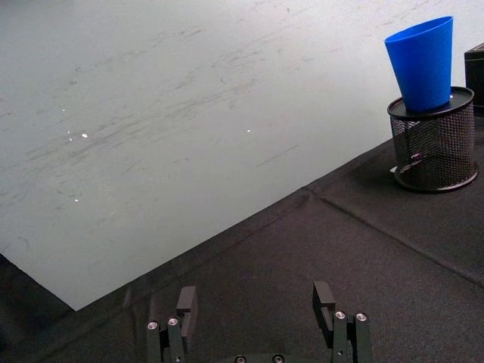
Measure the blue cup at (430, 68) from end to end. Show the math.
Actual span ≈ 9.3 cm
Opposite edges: (417, 25), (442, 104)
Span in pixels = sqrt((442 - 417)^2 + (104 - 25)^2) = 83 px
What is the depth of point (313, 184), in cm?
45.9
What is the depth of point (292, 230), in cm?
38.4
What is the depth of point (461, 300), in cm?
22.9
